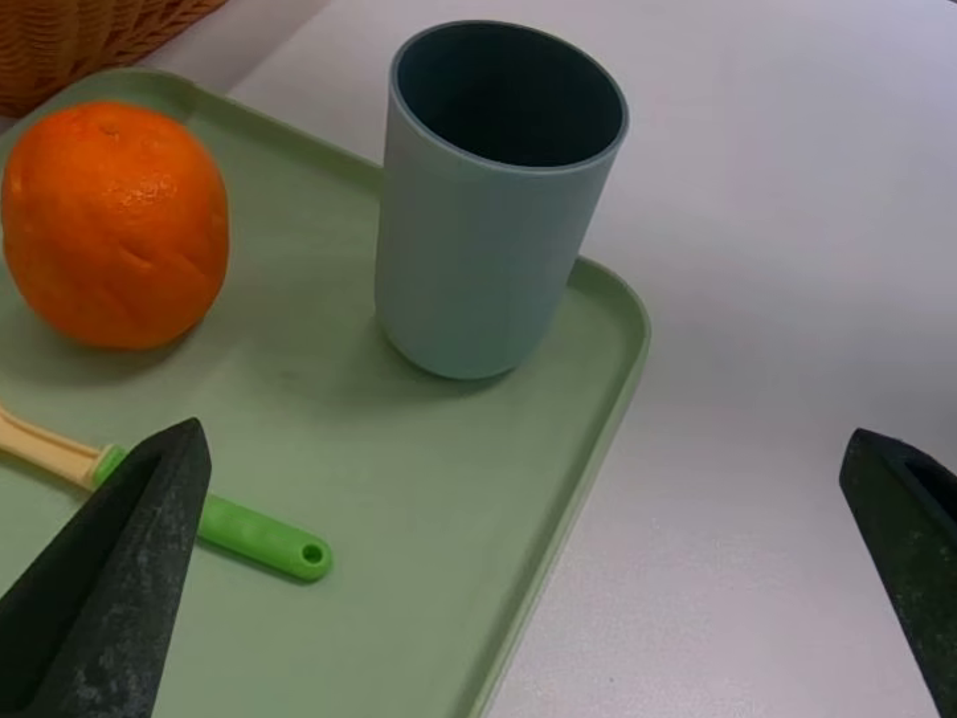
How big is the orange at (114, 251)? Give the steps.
Physical span ≈ 7.6 cm
Endpoints: (114, 102), (114, 347)
Span in the image = 347 - 102 = 245 px
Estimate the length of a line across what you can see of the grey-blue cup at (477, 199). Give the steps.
Physical span ≈ 6.5 cm
Endpoints: (382, 192), (593, 209)
Span in the image = sqrt((593 - 382)^2 + (209 - 192)^2) = 212 px
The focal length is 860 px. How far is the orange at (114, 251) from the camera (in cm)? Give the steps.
Depth = focal length * physical span / span in the image = 860 * 7.6 / 245 = 26.7 cm
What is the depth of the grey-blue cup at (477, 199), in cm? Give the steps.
Depth = focal length * physical span / span in the image = 860 * 6.5 / 212 = 26.4 cm
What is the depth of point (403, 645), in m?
0.265
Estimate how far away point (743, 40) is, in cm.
49.3
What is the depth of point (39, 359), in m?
0.300
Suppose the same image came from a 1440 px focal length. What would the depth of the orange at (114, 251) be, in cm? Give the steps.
Depth = focal length * physical span / span in the image = 1440 * 7.6 / 245 = 44.7 cm
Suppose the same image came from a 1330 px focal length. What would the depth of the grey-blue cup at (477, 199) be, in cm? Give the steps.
Depth = focal length * physical span / span in the image = 1330 * 6.5 / 212 = 40.8 cm
